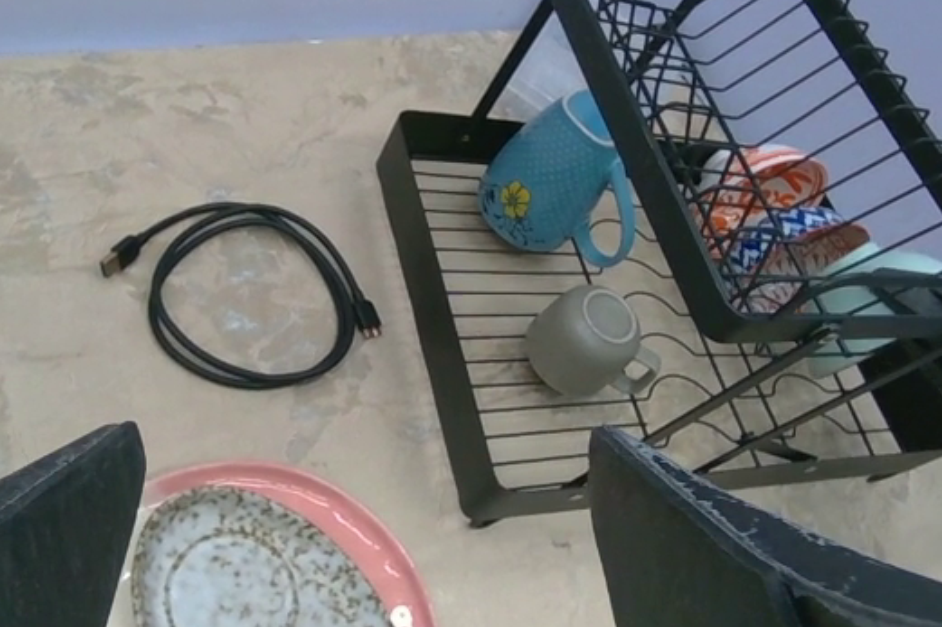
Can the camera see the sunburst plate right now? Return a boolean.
false
